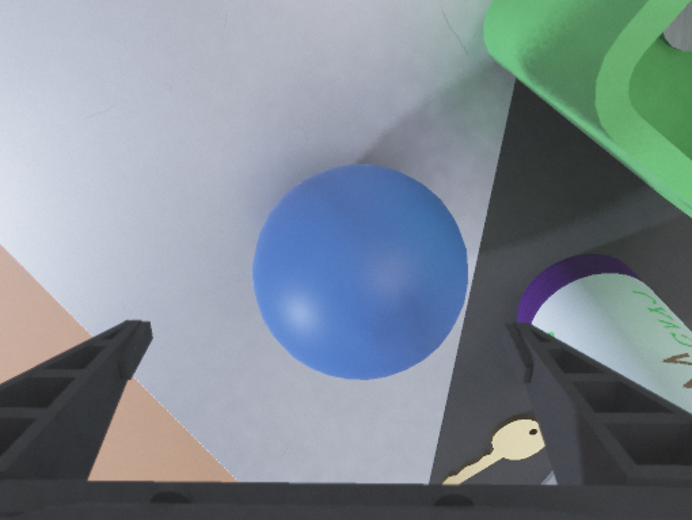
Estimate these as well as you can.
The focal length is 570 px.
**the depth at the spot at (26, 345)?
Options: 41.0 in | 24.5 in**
41.0 in

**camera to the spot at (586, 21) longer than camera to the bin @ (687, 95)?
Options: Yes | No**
No

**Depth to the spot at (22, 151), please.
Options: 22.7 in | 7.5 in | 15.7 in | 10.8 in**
7.5 in

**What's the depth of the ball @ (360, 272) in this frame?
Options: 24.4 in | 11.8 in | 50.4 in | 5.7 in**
5.7 in

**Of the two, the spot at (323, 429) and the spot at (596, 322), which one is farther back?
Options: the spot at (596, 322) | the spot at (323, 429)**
the spot at (323, 429)

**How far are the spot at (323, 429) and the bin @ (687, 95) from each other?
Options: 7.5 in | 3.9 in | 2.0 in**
7.5 in

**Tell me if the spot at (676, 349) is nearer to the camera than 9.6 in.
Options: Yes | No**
Yes

